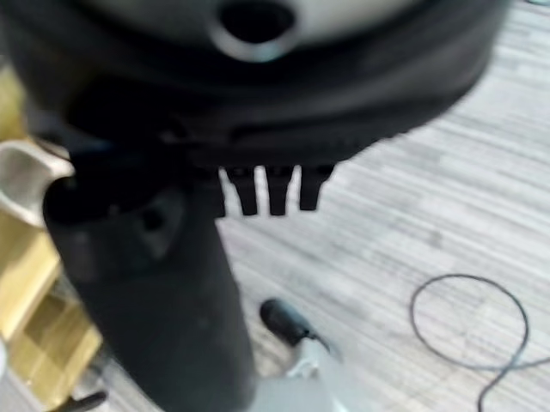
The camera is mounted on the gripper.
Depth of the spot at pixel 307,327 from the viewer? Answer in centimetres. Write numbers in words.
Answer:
Fifty-two centimetres
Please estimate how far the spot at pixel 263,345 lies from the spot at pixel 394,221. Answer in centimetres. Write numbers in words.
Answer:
Forty centimetres
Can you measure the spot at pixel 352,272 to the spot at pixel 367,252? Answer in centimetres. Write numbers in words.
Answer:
Six centimetres
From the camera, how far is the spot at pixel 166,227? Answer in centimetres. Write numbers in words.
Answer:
Seven centimetres
